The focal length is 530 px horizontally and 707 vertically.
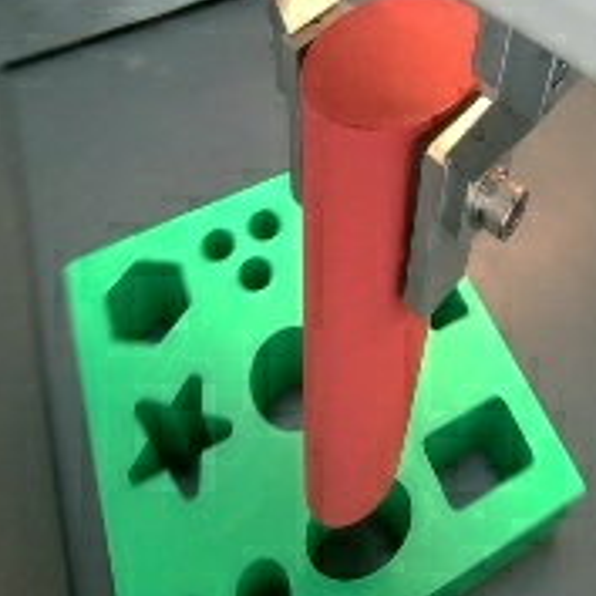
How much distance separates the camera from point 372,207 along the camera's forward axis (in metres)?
0.135

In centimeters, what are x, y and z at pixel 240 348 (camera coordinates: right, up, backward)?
(-3.3, -2.2, -31.3)

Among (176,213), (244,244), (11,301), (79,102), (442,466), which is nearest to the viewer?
(442,466)

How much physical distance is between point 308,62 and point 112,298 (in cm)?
24.7

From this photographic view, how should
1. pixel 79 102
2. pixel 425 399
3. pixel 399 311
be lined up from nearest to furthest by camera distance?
pixel 399 311 → pixel 425 399 → pixel 79 102

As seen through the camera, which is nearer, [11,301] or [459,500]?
[459,500]

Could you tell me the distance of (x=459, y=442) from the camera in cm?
30.5

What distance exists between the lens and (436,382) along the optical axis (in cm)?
29.5

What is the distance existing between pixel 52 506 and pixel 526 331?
1.051 ft

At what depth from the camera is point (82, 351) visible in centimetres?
31.8

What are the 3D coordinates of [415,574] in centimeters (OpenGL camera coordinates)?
(5.7, -10.0, -24.6)

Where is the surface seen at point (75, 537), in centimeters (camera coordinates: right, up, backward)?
(-13.1, -10.6, -31.5)

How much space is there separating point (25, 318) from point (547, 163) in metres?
0.422

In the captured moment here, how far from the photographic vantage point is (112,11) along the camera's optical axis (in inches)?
22.39

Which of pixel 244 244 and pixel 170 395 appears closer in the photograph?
pixel 170 395

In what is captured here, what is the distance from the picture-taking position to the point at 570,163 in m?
0.441

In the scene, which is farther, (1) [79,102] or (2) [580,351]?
(1) [79,102]

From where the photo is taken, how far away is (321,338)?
0.548ft

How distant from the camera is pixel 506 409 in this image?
0.940 ft

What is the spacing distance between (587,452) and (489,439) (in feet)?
0.224

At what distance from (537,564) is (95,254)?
0.309m

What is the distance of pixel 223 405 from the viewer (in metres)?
0.296

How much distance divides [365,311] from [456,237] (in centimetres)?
4.0
